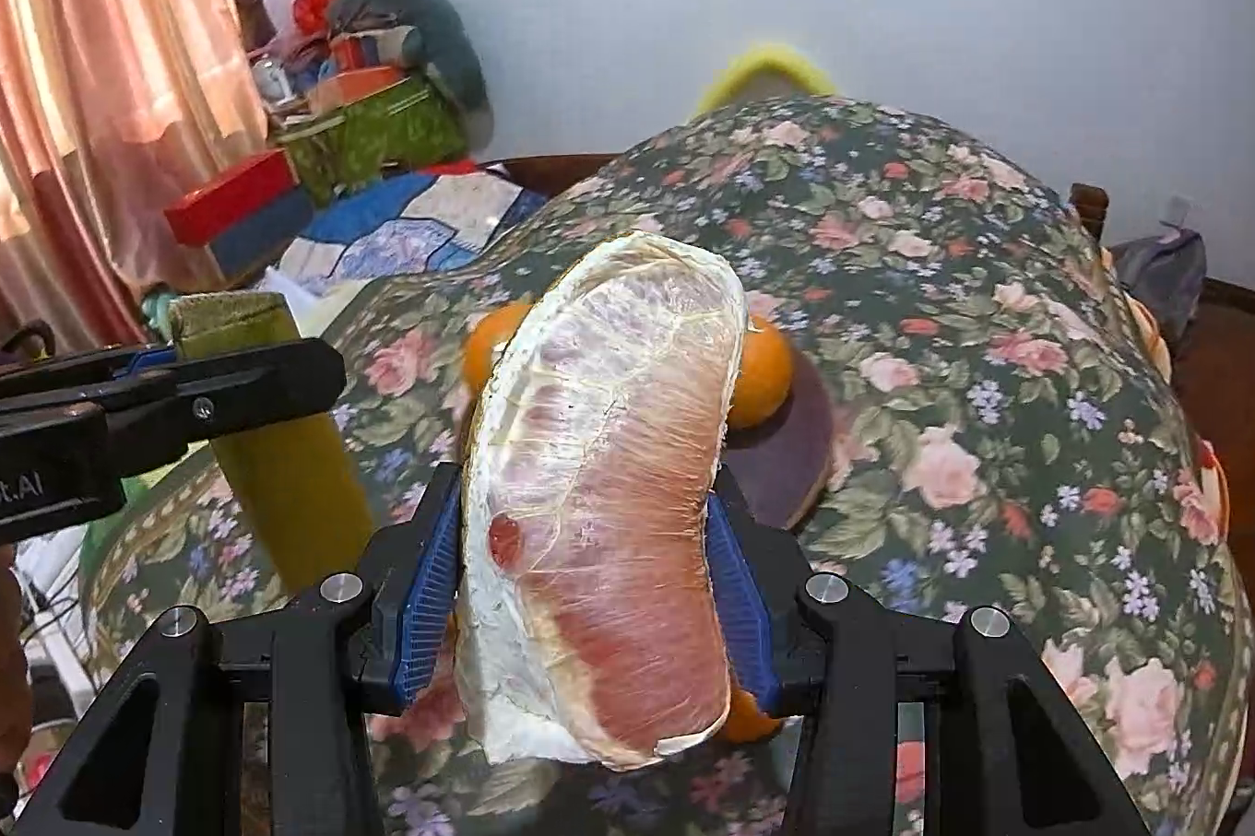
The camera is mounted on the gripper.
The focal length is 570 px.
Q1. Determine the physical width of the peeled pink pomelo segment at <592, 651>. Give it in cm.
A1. 4.6 cm

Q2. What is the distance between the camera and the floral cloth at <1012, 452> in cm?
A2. 22.8 cm

